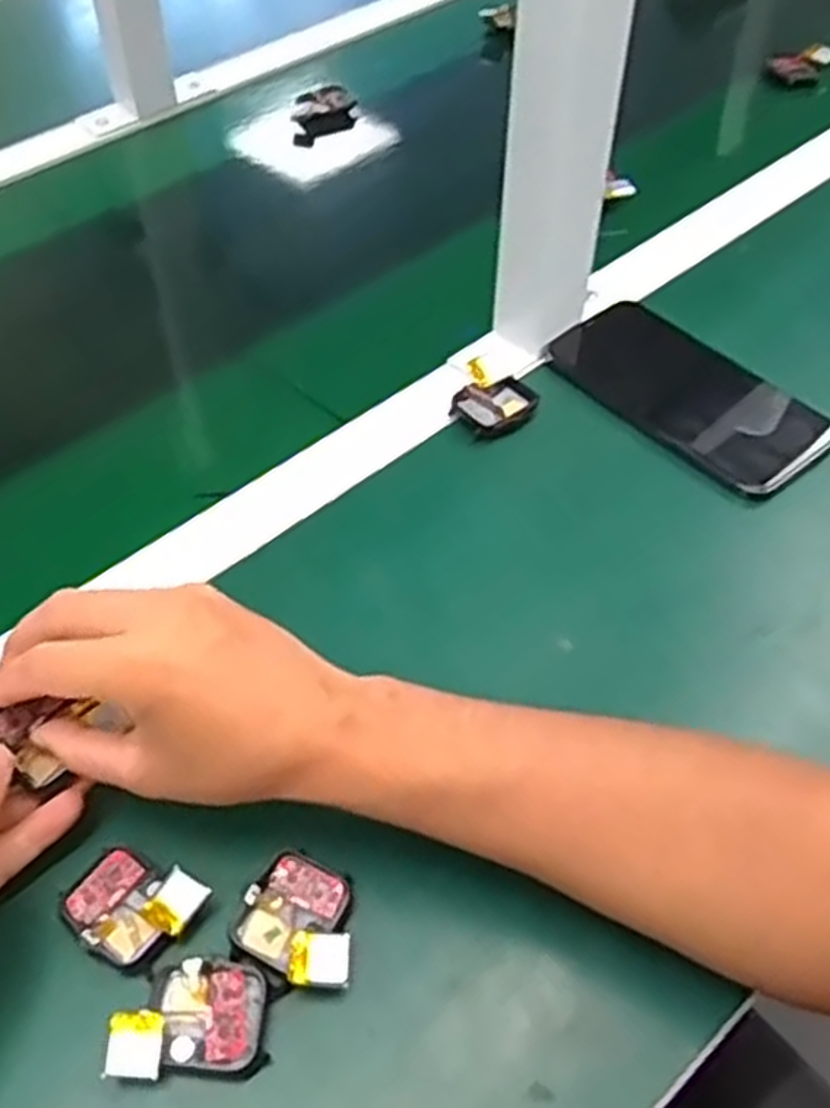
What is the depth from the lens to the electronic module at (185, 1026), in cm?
36.8
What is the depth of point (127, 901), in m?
0.387
